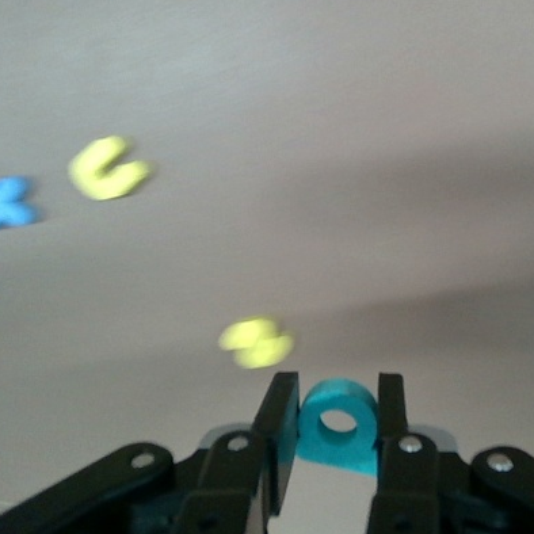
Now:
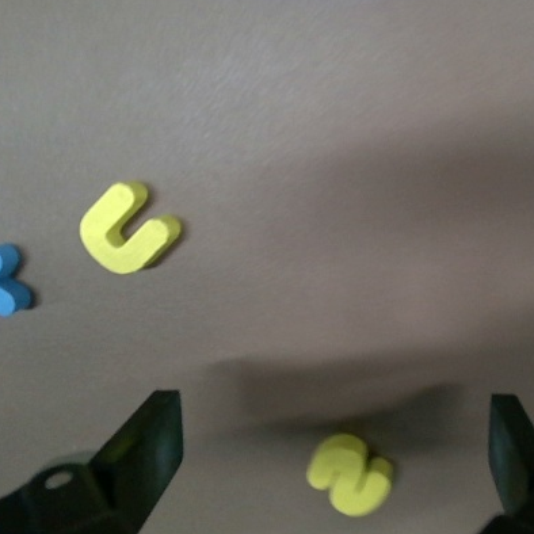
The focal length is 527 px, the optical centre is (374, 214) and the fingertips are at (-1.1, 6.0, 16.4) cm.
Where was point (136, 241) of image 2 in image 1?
[111, 179]
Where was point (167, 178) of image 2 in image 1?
[137, 137]
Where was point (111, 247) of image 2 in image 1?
[92, 182]
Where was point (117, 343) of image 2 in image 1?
[93, 250]
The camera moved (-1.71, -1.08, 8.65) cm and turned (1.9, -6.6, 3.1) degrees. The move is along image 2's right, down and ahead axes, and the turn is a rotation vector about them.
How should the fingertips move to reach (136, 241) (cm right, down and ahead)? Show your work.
Same point in image 1: (111, 179)
Lens distortion: small
Corrected for the turn = (111, 179) rotated by (-1.9, 6.6, -3.1) degrees = (182, 210)
Shift in x = 182 - 136 = 46 px
Pixels from centre = 182 - 374 = -192 px
Depth = (focal length × move right - pixels from centre × move ahead) / shift = (527 × (-1.71) - (-192) × 8.65) / 46 = (-901.17 - (-1660.8)) / 46 = 759.63 / 46 = 16.5 cm
Right of the camera = (x - centre x) × depth / focal length = (136 - 374) × 16.5 / 527 = -7.5 cm
Down from the camera = (y - centre y) × depth / focal length = (241 - 214) × 16.5 / 527 = 0.8 cm
From the fingertips = (right, down, depth) - fingertips = (-7.5, 0.8, 16.5) - (-1.1, 6.0, 16.4) = (-6.4, -5.2, 0.1) cm
Between the fingers? no
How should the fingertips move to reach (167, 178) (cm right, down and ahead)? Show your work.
Same point in image 1: (137, 137)
Lens distortion: small
Corrected for the turn = (137, 137) rotated by (-1.9, 6.6, -3.1) degrees = (204, 168)
Shift in x = 204 - 167 = 37 px
Pixels from centre = 204 - 374 = -170 px
Depth = (focal length × move right - pixels from centre × move ahead) / shift = (527 × (-1.71) - (-170) × 8.65) / 37 = (-901.17 - (-1470.5)) / 37 = 569.33 / 37 = 15.4 cm
Right of the camera = (x - centre x) × depth / focal length = (167 - 374) × 15.4 / 527 = -6.0 cm
Down from the camera = (y - centre y) × depth / focal length = (178 - 214) × 15.4 / 527 = -1.1 cm
From the fingertips = (right, down, depth) - fingertips = (-6.0, -1.1, 15.4) - (-1.1, 6.0, 16.4) = (-4.9, -7.1, -1.0) cm
Between the fingers? no
